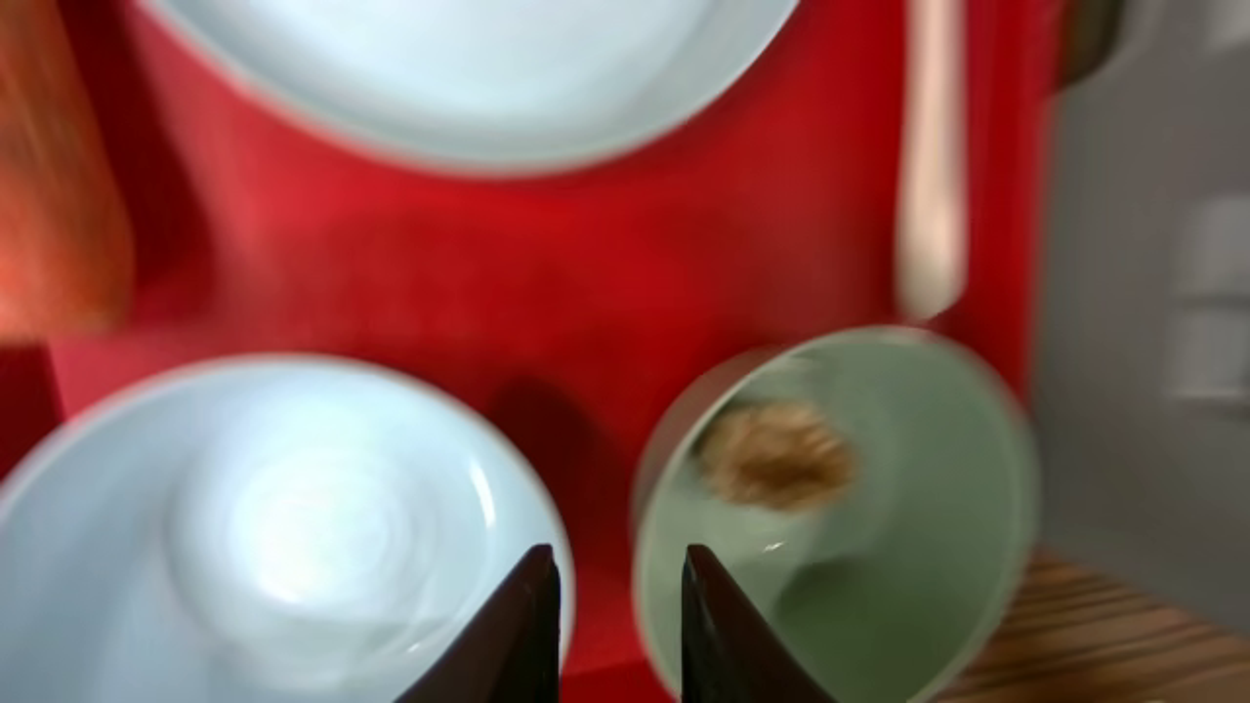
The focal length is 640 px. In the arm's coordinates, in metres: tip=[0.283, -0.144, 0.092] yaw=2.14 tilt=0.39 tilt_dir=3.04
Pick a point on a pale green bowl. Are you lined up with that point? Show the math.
Pale green bowl: pixel (879, 577)
Spot straight below the gripper: (541, 418)
Error right in the image ≈ 0.114 m
Error up in the image ≈ -0.060 m
Image right, in the arm's axes = (cos(yaw), sin(yaw)) = (cos(2.14), sin(2.14)) = (-0.539, 0.842)
Image up, in the arm's axes = (-sin(yaw), cos(yaw)) = (-0.842, -0.539)
Move = error right × image right + error up × image up = 0.114 × (-0.539, 0.842) + (-0.060) × (-0.842, -0.539) = (-0.011, 0.128) m
New position = tip + move = (0.283, -0.144) + (-0.011, 0.128) = (0.272, -0.016) m
Length of the move = √((-0.011)² + 0.128²) = 0.128 m
Lined up (within 0.02 m)? 0.128 ≥ 0.02, so no
